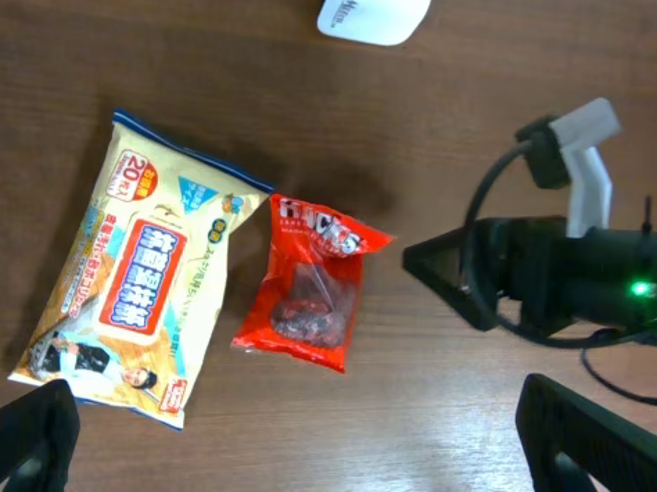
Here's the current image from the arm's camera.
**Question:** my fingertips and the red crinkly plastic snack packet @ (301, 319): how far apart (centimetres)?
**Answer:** 26.7

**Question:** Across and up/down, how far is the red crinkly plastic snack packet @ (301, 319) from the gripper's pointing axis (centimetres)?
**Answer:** 0.1 to the right and 14.1 down

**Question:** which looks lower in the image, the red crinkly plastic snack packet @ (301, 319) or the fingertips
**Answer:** the fingertips

